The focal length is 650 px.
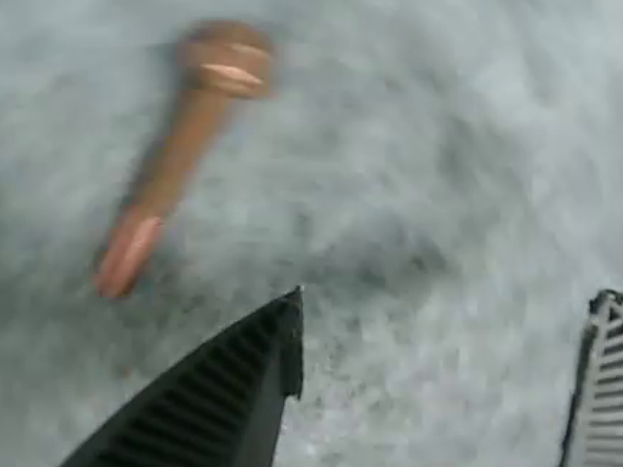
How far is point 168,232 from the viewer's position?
0.158 m

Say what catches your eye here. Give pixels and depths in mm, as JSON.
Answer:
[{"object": "bare copper bolt", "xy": [182, 154], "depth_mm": 148}]

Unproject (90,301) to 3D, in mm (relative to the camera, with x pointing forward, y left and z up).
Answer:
(168, 56, -17)

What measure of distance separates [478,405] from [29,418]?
121 mm

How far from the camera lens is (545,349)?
158 millimetres

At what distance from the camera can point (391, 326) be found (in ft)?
0.526

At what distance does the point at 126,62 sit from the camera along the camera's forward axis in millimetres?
144

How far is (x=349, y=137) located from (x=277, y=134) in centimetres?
1.6

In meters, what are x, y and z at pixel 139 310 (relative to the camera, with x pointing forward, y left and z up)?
(0.167, 0.043, -0.019)

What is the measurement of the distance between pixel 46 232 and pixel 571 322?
0.129 m

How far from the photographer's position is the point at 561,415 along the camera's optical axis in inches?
6.47

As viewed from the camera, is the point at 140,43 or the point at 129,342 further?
the point at 129,342

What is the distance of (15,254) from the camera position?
0.166m

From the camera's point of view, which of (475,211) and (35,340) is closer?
(475,211)

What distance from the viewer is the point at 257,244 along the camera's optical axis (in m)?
0.156

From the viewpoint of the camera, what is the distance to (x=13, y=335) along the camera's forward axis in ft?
0.573
